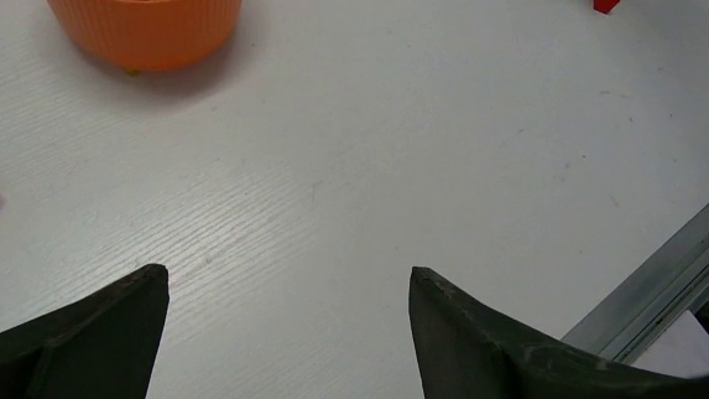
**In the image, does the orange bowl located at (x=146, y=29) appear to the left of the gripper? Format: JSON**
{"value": true}

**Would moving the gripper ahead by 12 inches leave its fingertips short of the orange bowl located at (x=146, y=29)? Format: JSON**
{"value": false}

